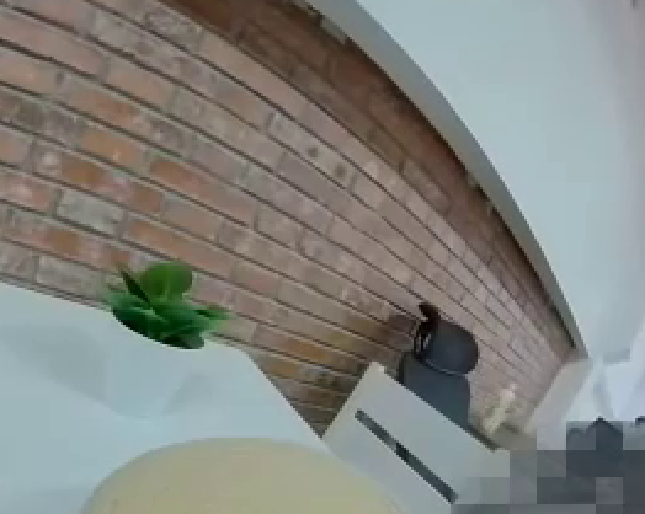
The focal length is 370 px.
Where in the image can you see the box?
[205, 502]

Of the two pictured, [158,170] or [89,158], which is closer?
[89,158]

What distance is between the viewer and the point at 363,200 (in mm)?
926

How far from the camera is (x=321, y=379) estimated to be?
3.311ft

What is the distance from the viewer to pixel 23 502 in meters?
0.16

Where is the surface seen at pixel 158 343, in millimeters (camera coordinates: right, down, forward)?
(-154, 77, 321)

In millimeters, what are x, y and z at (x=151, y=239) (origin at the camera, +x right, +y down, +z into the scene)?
(-306, -42, 640)

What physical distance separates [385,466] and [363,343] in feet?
1.28

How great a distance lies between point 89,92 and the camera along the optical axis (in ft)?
1.72

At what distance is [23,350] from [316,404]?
0.84 m

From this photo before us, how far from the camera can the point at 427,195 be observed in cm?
105.4

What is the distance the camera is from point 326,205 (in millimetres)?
862

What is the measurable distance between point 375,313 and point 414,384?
242mm

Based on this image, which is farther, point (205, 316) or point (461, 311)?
point (461, 311)

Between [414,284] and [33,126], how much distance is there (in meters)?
1.00

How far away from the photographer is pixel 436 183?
1064mm

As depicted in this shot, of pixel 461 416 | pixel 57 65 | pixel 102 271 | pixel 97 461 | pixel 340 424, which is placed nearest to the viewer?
pixel 97 461

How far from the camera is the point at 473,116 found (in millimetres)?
888
